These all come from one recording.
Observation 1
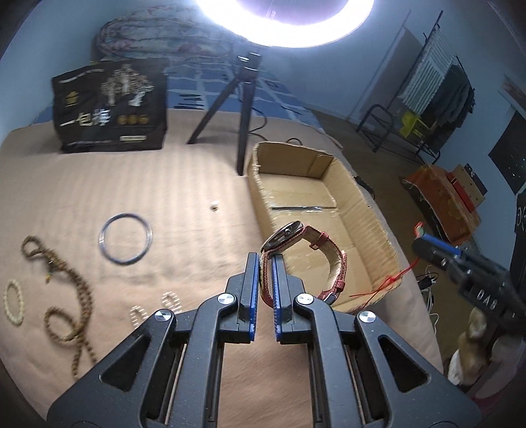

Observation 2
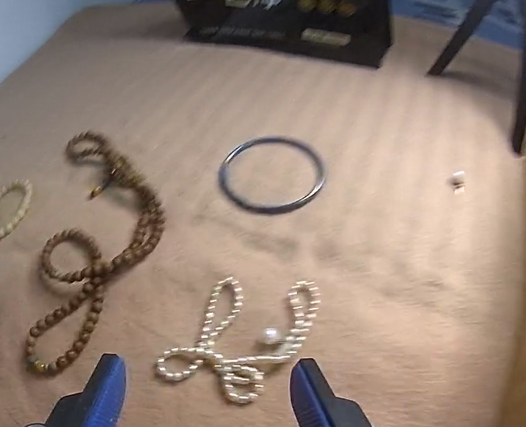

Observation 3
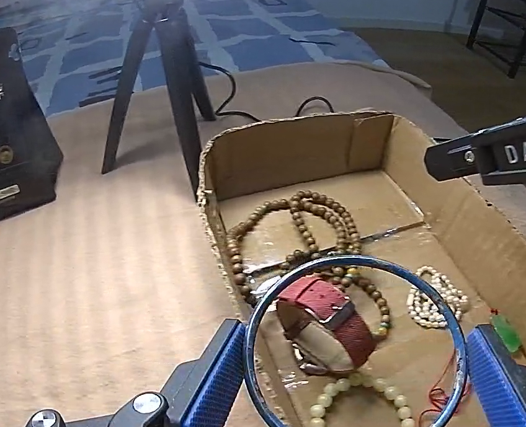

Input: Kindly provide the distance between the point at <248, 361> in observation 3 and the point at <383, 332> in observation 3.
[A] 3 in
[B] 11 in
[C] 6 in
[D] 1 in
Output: C
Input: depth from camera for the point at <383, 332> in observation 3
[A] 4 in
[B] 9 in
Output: B
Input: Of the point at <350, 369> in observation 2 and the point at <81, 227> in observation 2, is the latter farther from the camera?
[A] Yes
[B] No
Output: A
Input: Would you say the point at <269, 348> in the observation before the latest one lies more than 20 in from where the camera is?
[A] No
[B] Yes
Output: A
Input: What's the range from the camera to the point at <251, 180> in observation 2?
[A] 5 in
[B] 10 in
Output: B
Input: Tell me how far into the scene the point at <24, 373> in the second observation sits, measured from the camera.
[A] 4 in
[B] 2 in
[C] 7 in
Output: C
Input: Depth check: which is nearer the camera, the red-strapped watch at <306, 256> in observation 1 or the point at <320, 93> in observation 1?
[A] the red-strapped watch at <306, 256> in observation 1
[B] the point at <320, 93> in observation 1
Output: A
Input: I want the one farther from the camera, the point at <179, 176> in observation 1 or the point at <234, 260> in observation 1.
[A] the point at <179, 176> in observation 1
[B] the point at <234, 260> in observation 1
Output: A
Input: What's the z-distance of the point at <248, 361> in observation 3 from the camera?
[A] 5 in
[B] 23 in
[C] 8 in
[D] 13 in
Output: A
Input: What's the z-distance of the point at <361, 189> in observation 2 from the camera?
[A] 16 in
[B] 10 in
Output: B
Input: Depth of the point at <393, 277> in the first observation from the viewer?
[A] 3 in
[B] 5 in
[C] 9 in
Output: C
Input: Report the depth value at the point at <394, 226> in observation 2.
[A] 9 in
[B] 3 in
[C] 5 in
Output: A
